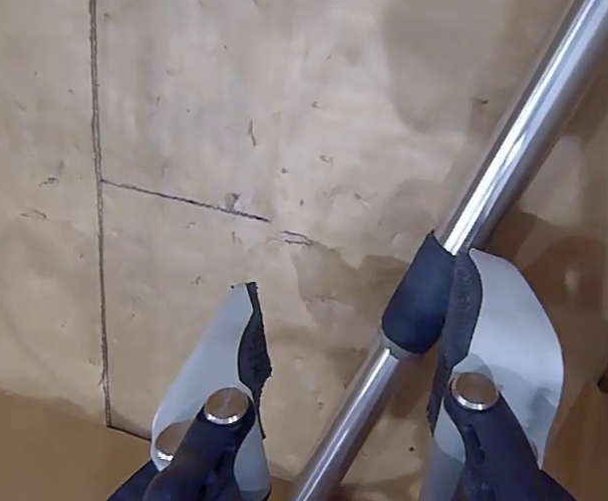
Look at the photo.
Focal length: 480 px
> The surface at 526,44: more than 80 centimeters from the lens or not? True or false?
false
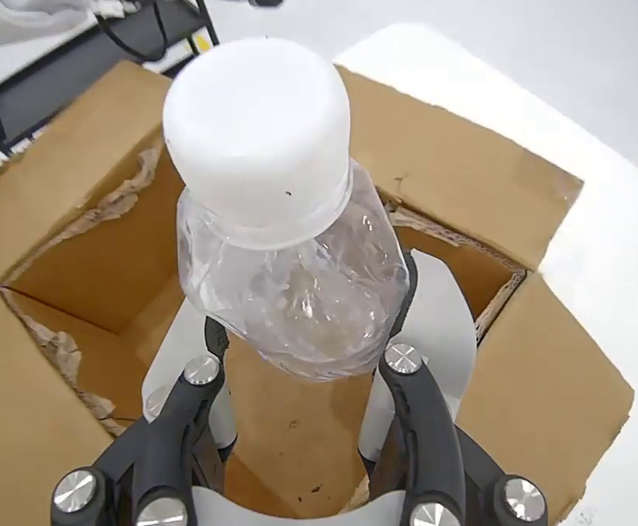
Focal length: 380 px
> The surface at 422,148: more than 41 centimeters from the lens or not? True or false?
false
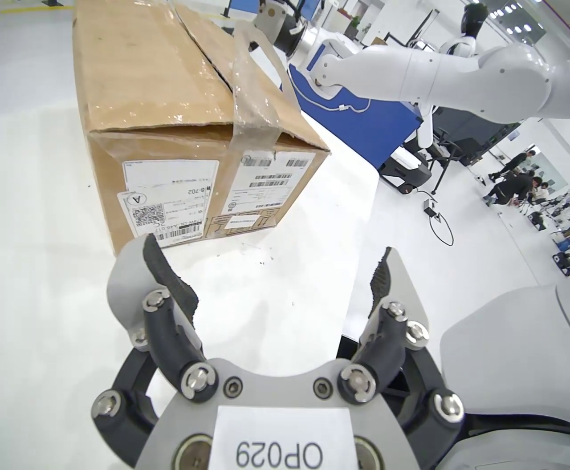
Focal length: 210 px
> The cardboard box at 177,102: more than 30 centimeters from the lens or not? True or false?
false
